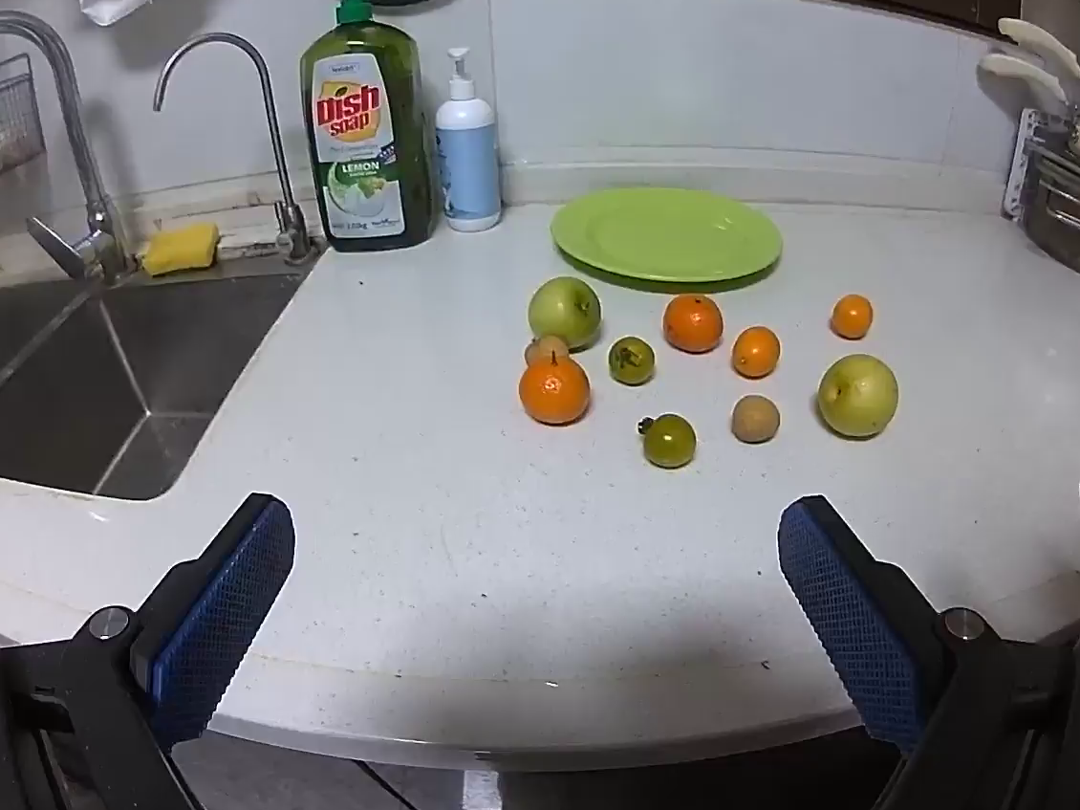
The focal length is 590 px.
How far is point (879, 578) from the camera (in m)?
0.076
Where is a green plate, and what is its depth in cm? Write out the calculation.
Pixel: (636, 232)
Endpoints: (550, 229), (780, 241)
Size in pixels = √((780 − 550)² + (241 − 229)²) = 230 px
Actual size ≈ 21.8 cm
Depth = focal length × actual size / size in pixels = 590 × 21.8 / 230 = 55.9 cm
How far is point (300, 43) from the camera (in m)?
0.564
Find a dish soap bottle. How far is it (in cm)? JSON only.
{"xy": [359, 77], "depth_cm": 47.3}
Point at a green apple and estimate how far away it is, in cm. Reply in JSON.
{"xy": [858, 392], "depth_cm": 29.6}
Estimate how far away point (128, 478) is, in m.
0.582
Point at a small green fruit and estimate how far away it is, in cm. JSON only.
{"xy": [630, 361], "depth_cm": 36.0}
